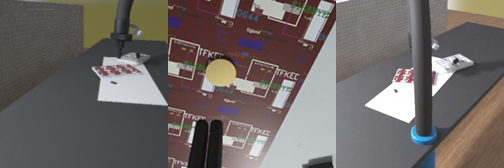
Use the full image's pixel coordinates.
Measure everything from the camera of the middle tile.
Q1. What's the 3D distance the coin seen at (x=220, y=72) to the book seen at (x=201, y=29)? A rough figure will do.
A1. About 33 mm.

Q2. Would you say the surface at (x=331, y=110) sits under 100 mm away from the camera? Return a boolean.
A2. False

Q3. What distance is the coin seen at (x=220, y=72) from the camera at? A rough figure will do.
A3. About 168 mm.

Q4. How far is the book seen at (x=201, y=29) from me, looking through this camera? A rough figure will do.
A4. About 154 mm.

